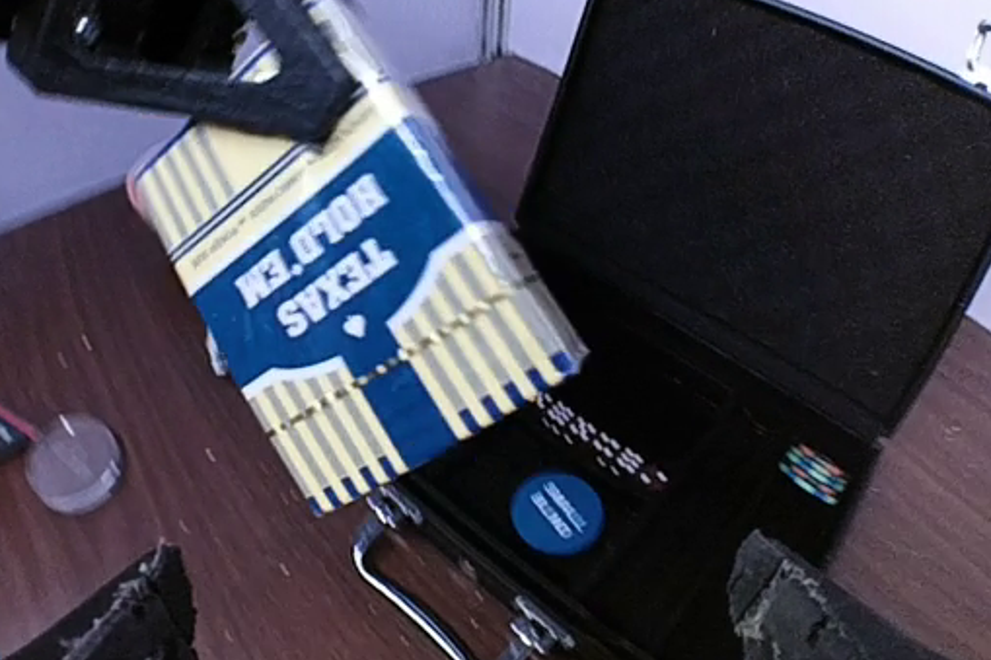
Q1. How far are the gripper fingertips from the blue button?
A1. 25.0 cm.

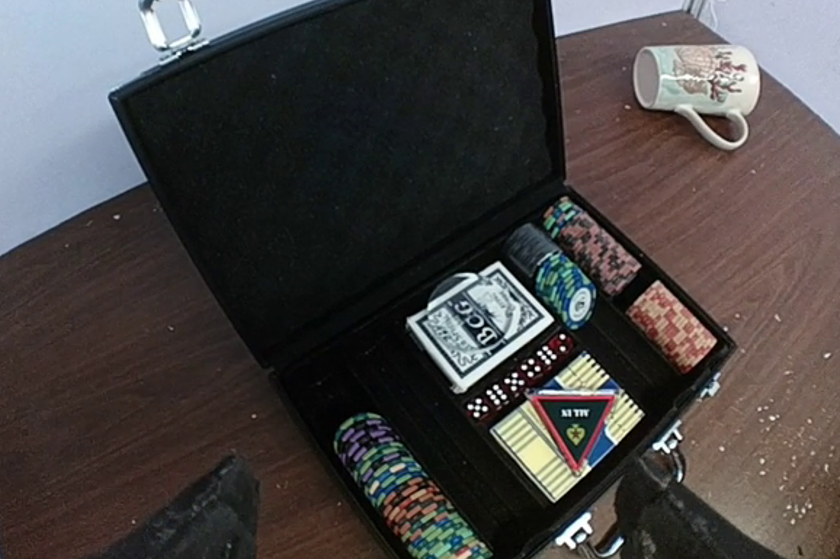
Q2. How far are the gripper fingertips from the triangular marker?
A2. 24.0 cm.

